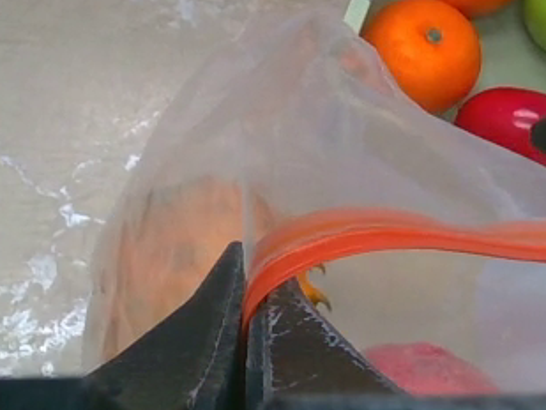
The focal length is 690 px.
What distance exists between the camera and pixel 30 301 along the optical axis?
1.317 feet

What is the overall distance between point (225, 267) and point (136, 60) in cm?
34.4

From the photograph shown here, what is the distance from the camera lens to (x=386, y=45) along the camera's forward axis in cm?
40.6

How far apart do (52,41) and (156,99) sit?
3.10 inches

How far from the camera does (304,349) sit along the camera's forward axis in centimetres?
8.9

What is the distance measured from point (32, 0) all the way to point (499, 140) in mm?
312

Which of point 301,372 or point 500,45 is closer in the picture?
point 301,372

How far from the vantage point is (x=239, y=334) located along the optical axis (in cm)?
9.7

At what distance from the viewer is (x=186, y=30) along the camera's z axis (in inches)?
17.83

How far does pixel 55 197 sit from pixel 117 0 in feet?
0.455

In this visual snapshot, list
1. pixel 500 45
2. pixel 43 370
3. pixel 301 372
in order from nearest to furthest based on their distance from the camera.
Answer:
pixel 301 372, pixel 43 370, pixel 500 45

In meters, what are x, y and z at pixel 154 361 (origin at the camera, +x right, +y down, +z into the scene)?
(-0.014, 0.019, 0.086)

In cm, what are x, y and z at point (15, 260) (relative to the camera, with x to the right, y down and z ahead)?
(-14.9, 3.2, 40.6)

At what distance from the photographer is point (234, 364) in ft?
0.287

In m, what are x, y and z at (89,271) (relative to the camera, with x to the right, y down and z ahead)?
(-0.107, 0.038, 0.409)

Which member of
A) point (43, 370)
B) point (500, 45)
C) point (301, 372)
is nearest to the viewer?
point (301, 372)

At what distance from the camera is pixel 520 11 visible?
1.574ft

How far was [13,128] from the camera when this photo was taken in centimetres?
42.4

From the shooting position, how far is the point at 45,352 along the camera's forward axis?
39.6 cm

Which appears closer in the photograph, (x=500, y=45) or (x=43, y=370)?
(x=43, y=370)

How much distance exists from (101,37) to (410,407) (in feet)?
1.458
